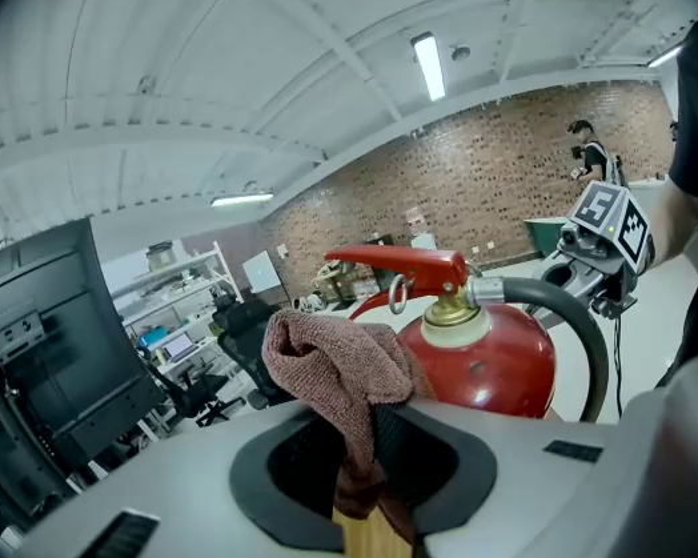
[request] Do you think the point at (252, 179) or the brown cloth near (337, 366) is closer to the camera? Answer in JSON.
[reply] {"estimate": "brown cloth near (337, 366)"}
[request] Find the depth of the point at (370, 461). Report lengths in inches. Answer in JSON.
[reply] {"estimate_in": 3.2}
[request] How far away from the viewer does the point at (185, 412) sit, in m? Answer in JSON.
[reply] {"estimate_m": 1.325}
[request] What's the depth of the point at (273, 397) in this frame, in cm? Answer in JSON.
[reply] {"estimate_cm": 119.5}
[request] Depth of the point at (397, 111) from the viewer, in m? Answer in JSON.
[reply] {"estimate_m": 2.390}
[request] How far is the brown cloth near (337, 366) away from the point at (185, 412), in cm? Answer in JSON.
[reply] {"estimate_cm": 225.2}
